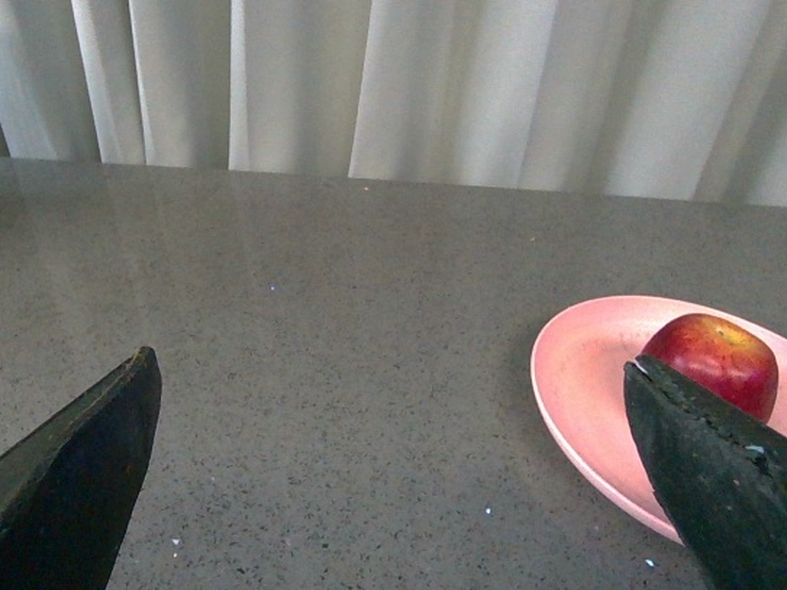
[request] How close are the fingertips to the apple, distance-wise? Reply in plain English.
[reply] roughly 0.343 metres
